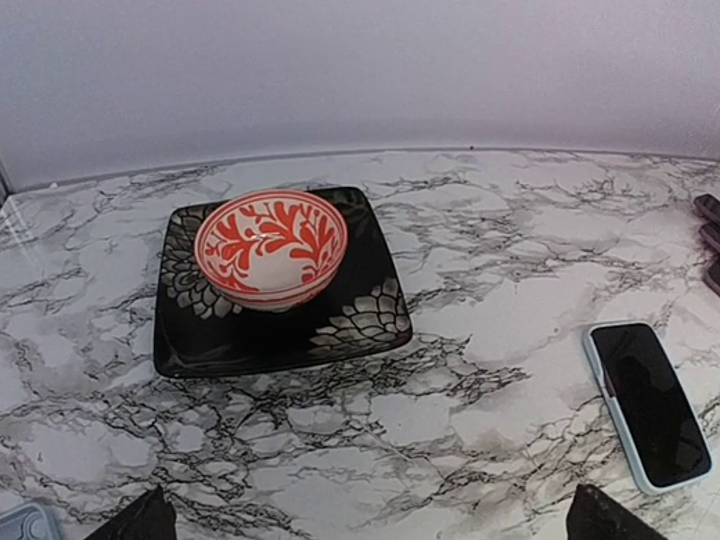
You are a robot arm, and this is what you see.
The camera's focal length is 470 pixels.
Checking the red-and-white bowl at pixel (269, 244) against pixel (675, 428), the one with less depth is pixel (675, 428).
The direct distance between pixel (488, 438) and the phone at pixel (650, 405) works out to 13.6 cm.
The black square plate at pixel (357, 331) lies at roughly 35.0 cm from the camera.
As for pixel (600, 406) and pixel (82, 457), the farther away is pixel (600, 406).
